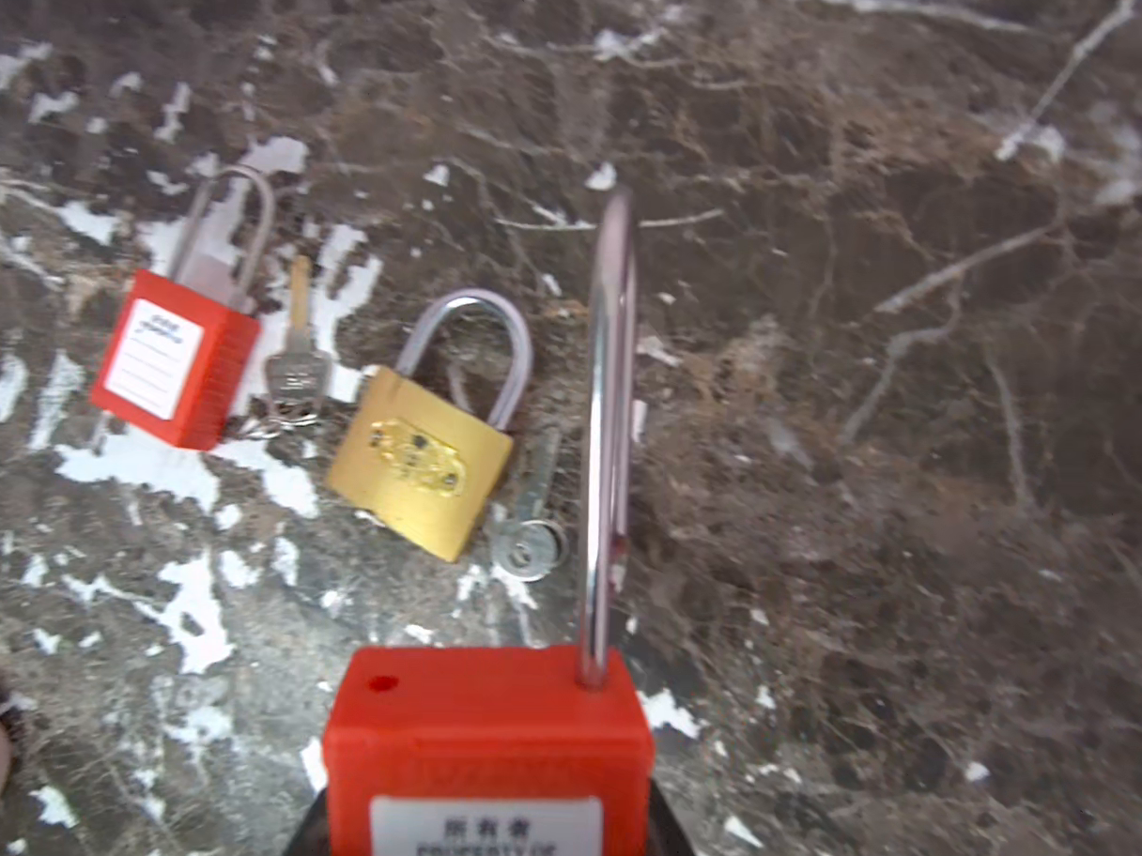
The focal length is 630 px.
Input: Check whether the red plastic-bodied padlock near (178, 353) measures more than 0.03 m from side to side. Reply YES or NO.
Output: YES.
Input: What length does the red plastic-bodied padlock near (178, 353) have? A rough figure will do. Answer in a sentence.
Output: The true length of the red plastic-bodied padlock near (178, 353), not its pixel size, is 0.09 m.
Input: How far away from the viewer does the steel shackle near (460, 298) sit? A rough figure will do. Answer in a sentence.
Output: Measured from the camera, the steel shackle near (460, 298) is 0.19 m away.
